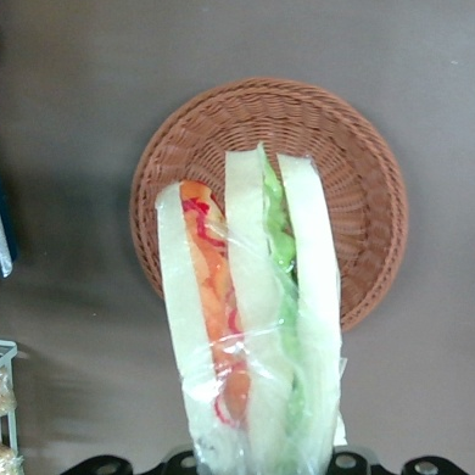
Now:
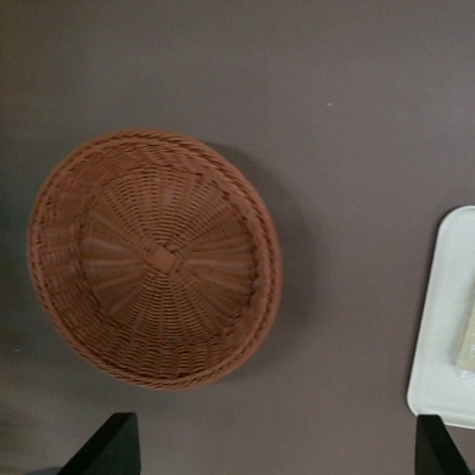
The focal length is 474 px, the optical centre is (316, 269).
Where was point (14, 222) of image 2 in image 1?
[98, 176]
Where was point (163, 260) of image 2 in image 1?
hidden
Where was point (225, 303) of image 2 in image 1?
hidden
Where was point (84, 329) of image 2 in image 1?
hidden
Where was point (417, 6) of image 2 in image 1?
out of view
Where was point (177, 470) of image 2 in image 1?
hidden
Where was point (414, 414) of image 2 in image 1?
out of view
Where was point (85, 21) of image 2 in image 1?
out of view
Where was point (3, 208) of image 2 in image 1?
[86, 161]
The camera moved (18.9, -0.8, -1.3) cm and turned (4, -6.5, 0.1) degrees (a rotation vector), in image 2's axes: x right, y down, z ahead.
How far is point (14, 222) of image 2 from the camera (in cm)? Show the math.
Match in image 1: (98, 176)
Lens distortion: small
With the camera's turn undone = (98, 176) rotated by (-4, 6.5, -0.1) degrees = (162, 214)
Parallax in x = 162 - 14 = 148 px
Pixels from centre = 162 - 316 = -154 px
Depth = (focal length * move right - pixels from centre * move ahead) / parallax = (474 * 18.9 - (-154) * (-1.3)) / 148 = (8958.6 - 200.2) / 148 = 8758.4 / 148 = 59.2 cm
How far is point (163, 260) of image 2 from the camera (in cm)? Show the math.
Match in image 1: hidden, so can't triangulate
Depth ~ 55.6 cm
